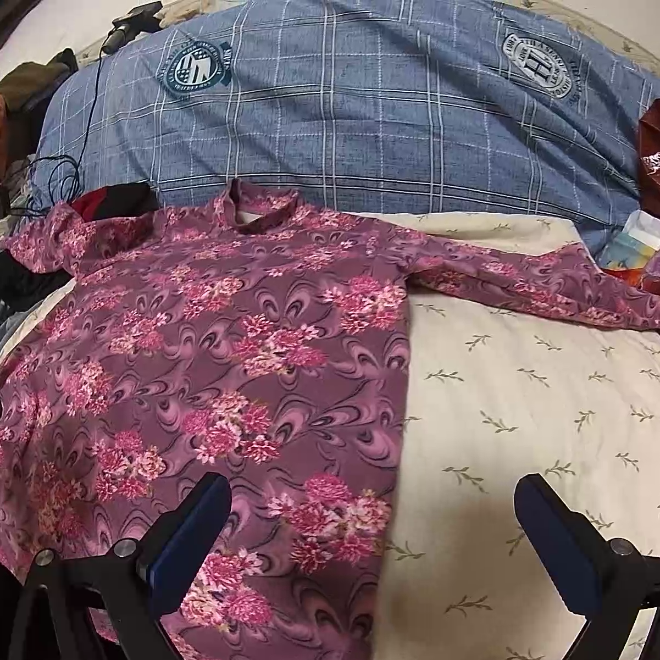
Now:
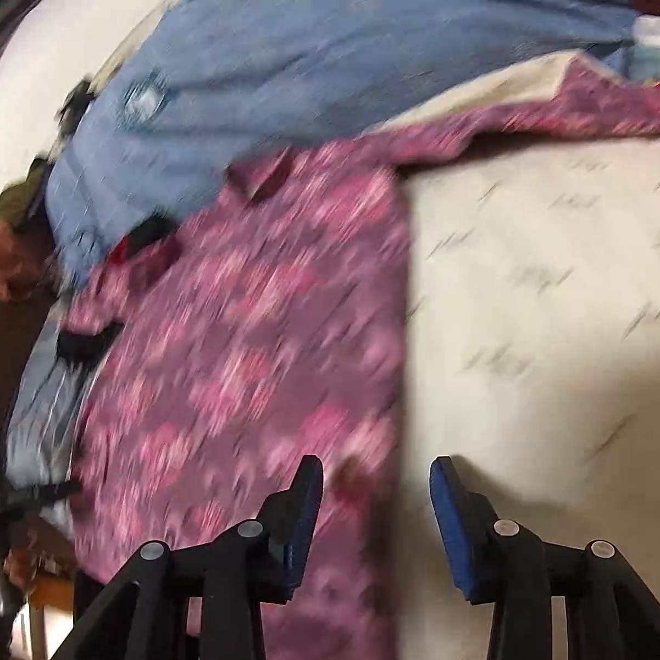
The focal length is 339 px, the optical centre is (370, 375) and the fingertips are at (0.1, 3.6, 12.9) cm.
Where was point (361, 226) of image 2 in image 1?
[370, 326]
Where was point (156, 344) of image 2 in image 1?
[120, 334]
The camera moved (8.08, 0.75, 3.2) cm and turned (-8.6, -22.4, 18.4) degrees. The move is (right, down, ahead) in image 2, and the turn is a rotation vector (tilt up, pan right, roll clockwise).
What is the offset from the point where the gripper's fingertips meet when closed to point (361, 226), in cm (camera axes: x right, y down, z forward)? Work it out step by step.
Same point in image 1: (370, 326)
Lens distortion: small
Corrected for the turn = (370, 326) rotated by (8.6, 22.4, -18.4) degrees = (483, 247)
Shift in x = 483 - 361 = 122 px
Pixels from centre = 483 - 370 = 113 px
Depth = (focal length * move right - pixels from centre * move ahead) / shift = (339 * 8.08 - 113 * 3.2) / 122 = (2739.12 - 361.6) / 122 = 2377.52 / 122 = 19.5 cm
Right of the camera: about -0.5 cm
Down from the camera: about -9.2 cm
Offset = (right, down, depth) - fingertips = (-0.5, -9.2, 19.5) - (0.1, 3.6, 12.9) = (-0.6, -12.8, 6.6) cm
Between the fingers? no
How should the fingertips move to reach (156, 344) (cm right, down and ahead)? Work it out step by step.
Same point in image 1: (120, 334)
Lens distortion: too large to triangulate
Depth: about 28.3 cm
Right of the camera: about -20.9 cm
Down from the camera: about -3.0 cm
Offset = (right, down, depth) - fingertips = (-20.9, -3.0, 28.3) - (0.1, 3.6, 12.9) = (-21.0, -6.6, 15.4) cm
Between the fingers? no
